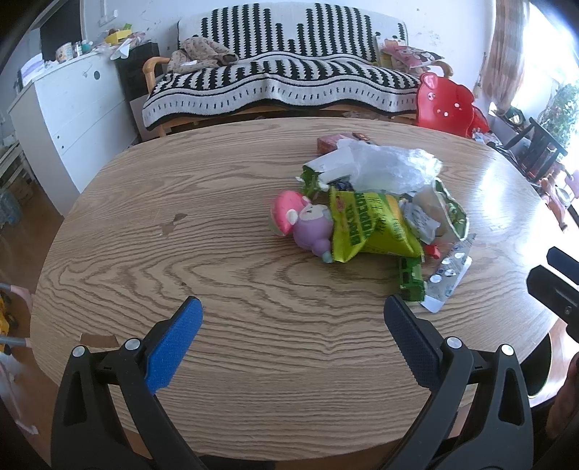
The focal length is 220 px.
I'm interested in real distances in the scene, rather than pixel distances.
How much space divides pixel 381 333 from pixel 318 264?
89mm

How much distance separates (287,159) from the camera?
331 mm

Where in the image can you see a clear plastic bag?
(391, 166)

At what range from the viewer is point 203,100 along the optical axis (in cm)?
81.1

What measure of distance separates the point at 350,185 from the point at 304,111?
3.064 feet

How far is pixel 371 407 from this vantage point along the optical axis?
12.9 cm

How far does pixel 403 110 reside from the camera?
89.8cm

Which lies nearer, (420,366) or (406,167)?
(420,366)

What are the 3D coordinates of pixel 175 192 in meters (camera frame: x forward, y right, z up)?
(0.289, -0.166, 0.063)

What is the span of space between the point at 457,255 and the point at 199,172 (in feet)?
1.199

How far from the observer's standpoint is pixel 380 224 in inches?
6.97

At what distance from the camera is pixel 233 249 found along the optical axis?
0.744 feet

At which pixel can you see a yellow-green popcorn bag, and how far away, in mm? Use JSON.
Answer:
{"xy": [366, 226], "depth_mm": 181}

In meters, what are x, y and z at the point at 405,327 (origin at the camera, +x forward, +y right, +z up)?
(0.083, 0.051, -0.041)

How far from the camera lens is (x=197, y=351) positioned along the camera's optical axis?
161 millimetres

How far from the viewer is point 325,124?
1.362 ft

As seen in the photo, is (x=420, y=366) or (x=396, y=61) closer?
(x=420, y=366)

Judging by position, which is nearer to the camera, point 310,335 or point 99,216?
point 310,335

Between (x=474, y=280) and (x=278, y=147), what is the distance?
1.153ft
